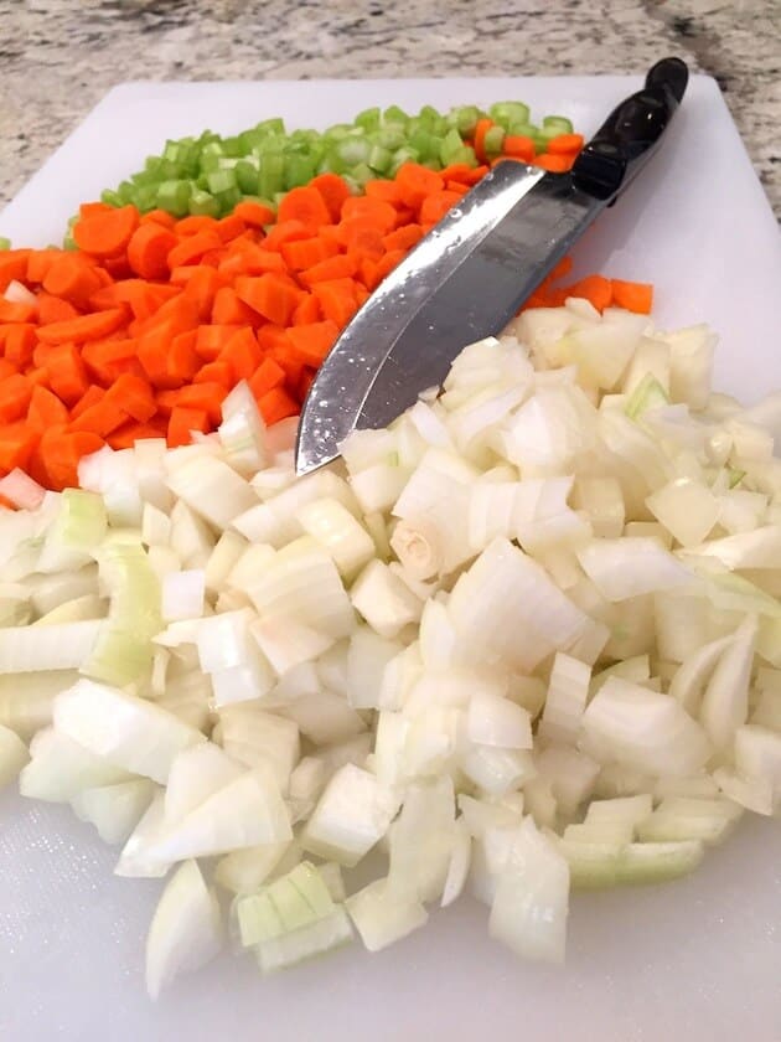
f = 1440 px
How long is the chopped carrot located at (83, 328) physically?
It comes to about 3.3 cm.
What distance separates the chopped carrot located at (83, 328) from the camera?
Roughly 54.5 cm.
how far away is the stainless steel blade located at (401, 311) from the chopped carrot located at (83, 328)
12.3 cm
